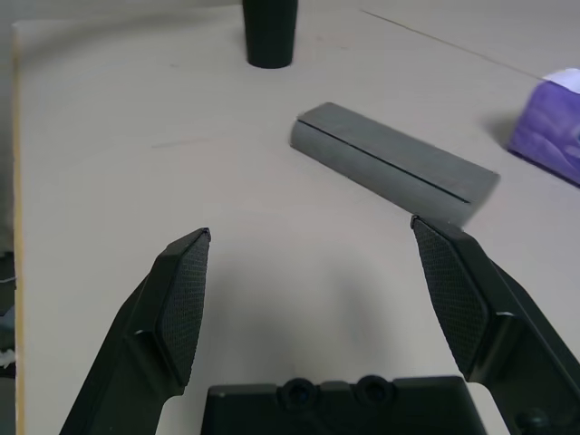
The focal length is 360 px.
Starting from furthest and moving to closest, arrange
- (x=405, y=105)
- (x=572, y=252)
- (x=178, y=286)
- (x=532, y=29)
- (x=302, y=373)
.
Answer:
(x=532, y=29) > (x=405, y=105) > (x=572, y=252) > (x=302, y=373) > (x=178, y=286)

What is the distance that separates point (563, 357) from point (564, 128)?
0.29 m

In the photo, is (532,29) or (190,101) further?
(532,29)

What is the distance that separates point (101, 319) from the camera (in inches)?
7.57

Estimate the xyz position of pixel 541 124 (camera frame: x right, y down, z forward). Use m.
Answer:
(0.214, -0.077, 0.295)

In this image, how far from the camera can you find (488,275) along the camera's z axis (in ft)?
0.29

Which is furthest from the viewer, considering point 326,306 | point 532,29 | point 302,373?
point 532,29

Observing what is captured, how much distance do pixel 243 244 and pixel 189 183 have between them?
0.08 meters

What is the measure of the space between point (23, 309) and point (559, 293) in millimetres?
311

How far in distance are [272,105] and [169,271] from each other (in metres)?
0.32

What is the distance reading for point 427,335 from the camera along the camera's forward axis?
19.2cm

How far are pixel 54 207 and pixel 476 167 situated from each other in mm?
306

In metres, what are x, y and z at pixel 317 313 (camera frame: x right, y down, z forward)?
(0.018, 0.054, 0.200)

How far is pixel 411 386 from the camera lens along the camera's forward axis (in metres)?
0.06

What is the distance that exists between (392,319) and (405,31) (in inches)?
22.59

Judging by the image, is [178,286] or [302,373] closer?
[178,286]

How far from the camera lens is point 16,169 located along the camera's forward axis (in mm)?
280

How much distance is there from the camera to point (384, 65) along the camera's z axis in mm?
485

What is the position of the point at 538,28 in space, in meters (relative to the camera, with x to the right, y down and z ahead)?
(0.460, -0.342, 0.640)

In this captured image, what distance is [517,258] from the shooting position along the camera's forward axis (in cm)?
23.4

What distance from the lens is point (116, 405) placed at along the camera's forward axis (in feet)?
0.23

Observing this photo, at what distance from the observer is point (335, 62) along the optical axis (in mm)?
488

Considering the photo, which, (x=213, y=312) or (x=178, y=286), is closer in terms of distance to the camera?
(x=178, y=286)
